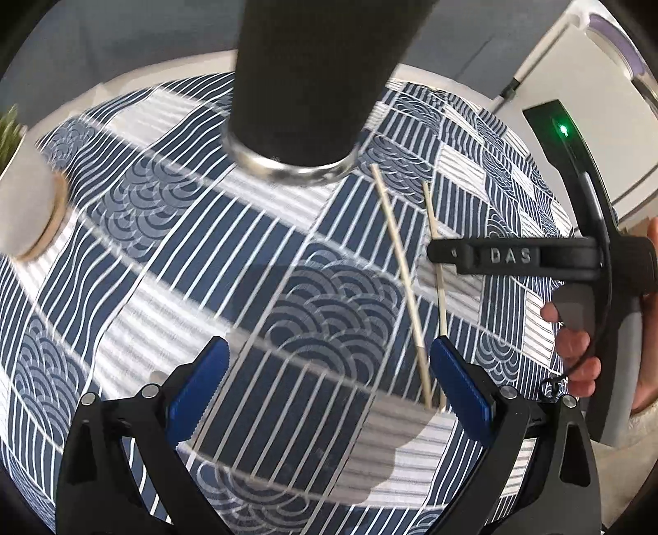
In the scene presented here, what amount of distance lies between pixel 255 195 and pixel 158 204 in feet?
0.22

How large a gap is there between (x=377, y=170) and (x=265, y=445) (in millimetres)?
215

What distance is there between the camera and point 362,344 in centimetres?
14.4

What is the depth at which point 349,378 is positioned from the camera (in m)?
0.13

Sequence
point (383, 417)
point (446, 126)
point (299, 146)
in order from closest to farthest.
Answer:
point (383, 417), point (299, 146), point (446, 126)

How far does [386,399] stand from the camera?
135 mm

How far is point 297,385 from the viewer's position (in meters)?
0.12

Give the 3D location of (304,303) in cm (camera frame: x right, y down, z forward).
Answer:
(-1.3, 2.0, 14.3)

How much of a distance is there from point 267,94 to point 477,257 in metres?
0.15

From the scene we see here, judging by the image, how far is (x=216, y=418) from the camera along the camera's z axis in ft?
0.34

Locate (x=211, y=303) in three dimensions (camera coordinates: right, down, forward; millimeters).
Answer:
(-64, 19, 126)

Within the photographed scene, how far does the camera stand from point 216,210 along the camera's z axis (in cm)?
14.7

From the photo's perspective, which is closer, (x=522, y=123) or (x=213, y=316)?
(x=213, y=316)

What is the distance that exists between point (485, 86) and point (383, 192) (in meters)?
0.65

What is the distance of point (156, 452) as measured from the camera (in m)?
0.04

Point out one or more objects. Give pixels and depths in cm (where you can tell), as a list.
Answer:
- white pot (29, 214)
- white cabinet (575, 82)
- blue-and-white patterned tablecloth (164, 254): 12.7 cm
- tall black cylindrical holder (300, 82): 11.4 cm

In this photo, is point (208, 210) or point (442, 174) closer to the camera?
point (208, 210)

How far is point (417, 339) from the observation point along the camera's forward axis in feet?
0.51
